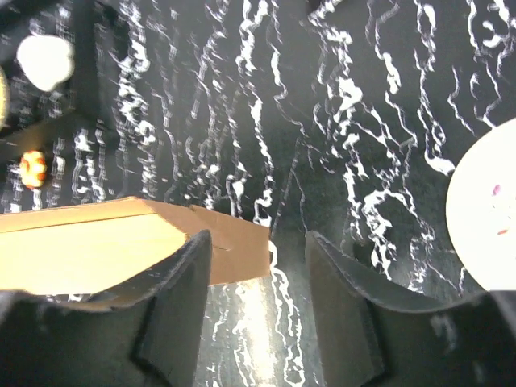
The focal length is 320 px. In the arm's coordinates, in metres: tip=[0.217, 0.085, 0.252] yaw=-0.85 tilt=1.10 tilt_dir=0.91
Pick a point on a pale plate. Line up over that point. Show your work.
Pale plate: at (480, 217)
Spot straight below the gripper: (334, 249)
Offset right in the image ≈ 0.150 m
Offset up in the image ≈ 0.029 m
Image right, in the arm's axes = (cos(yaw), sin(yaw)) = (cos(-0.85), sin(-0.85)) = (0.660, -0.751)
Image up, in the arm's axes = (-sin(yaw), cos(yaw)) = (0.751, 0.660)
Move = offset right × image right + offset up × image up = 0.150 × (0.660, -0.751) + 0.029 × (0.751, 0.660) = (0.121, -0.094) m
Goal = tip + move = (0.217, 0.085) + (0.121, -0.094) = (0.338, -0.009) m
Length of the move = √(0.121² + (-0.094)²) = 0.153 m
Already lined up (within 0.02 m)? 0.153 ≥ 0.02, so no
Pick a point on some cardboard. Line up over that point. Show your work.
Cardboard: at (83, 249)
Spot straight below the gripper: (334, 249)
Offset right in the image ≈ -0.181 m
Offset up in the image ≈ -0.001 m
Image right, in the arm's axes = (cos(yaw), sin(yaw)) = (cos(-0.85), sin(-0.85)) = (0.660, -0.751)
Image up, in the arm's axes = (-sin(yaw), cos(yaw)) = (0.751, 0.660)
Move = offset right × image right + offset up × image up = -0.181 × (0.660, -0.751) + (-0.001) × (0.751, 0.660) = (-0.120, 0.135) m
Goal = tip + move = (0.217, 0.085) + (-0.120, 0.135) = (0.097, 0.220) m
Length of the move = √((-0.120)² + 0.135²) = 0.181 m
Already lined up (within 0.02 m)? 0.181 ≥ 0.02, so no
